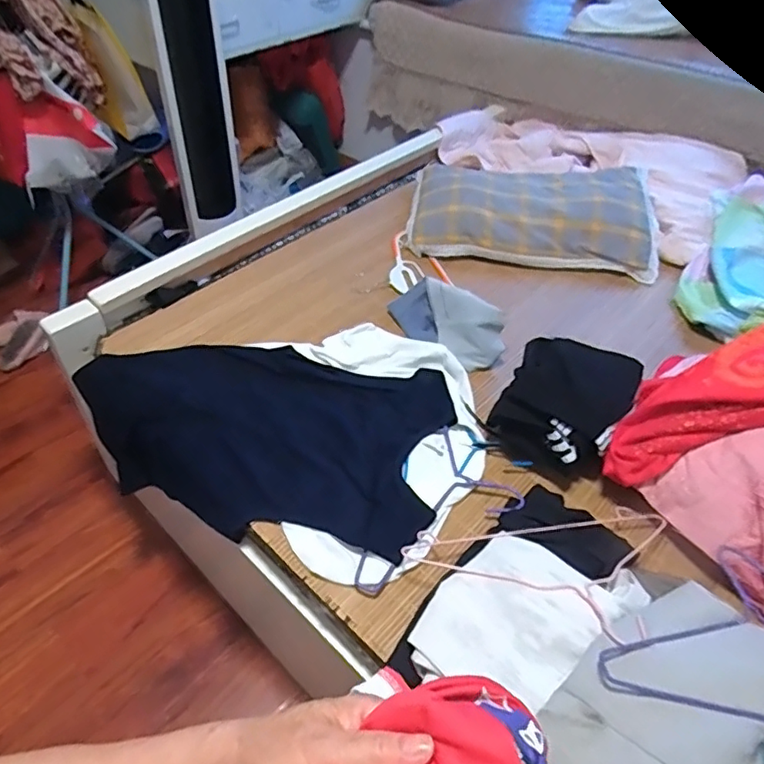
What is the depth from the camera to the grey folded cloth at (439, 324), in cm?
101.8
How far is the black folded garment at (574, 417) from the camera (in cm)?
87.9
